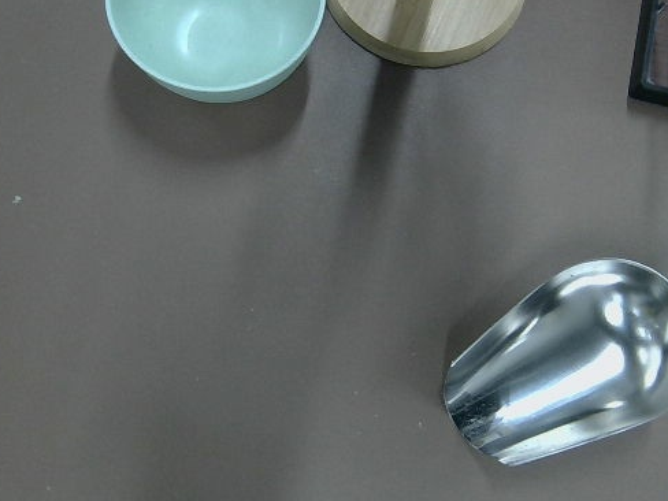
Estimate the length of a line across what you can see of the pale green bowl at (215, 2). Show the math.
Actual size ≈ 13.1 cm
Edges: (107, 11), (323, 11)
Size in pixels = 323 - 107 = 216 px
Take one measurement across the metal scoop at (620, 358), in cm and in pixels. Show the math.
Actual size ≈ 9.6 cm
Edges: (587, 263), (643, 422)
Size in pixels = sqrt((643 - 587)^2 + (422 - 263)^2) = 169 px
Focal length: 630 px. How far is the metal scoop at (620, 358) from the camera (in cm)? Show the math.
Distance = focal length * actual size / size in pixels = 630 * 9.6 / 169 = 35.8 cm
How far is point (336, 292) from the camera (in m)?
0.406
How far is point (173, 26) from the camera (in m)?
0.428
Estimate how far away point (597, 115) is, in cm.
44.1
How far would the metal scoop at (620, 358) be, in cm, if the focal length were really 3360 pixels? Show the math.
Distance = focal length * actual size / size in pixels = 3360 * 9.6 / 169 = 190.9 cm
